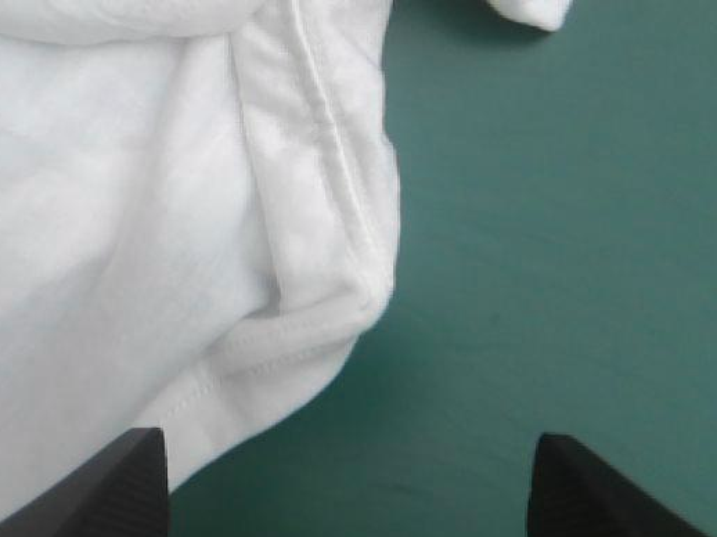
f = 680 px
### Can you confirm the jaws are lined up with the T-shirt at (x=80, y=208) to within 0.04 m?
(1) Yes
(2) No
2

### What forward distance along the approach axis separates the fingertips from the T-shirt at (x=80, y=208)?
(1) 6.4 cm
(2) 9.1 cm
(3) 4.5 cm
1

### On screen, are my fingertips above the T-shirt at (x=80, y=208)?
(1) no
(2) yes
1

